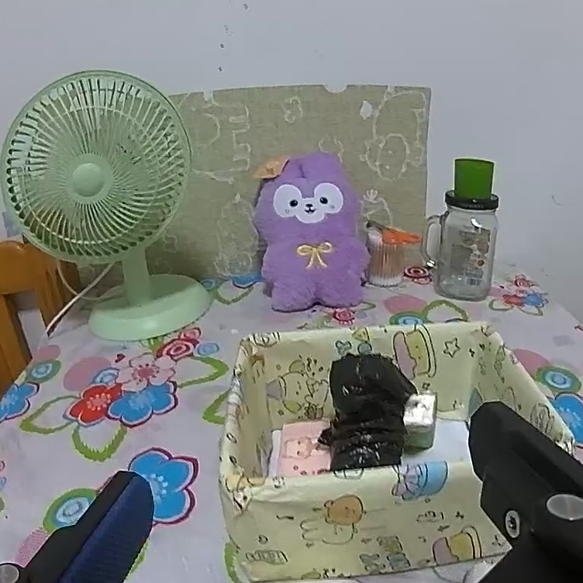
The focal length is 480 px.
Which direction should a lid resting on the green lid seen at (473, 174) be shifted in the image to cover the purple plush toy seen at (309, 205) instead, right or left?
left
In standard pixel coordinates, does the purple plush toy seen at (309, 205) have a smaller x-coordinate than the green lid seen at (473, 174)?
yes
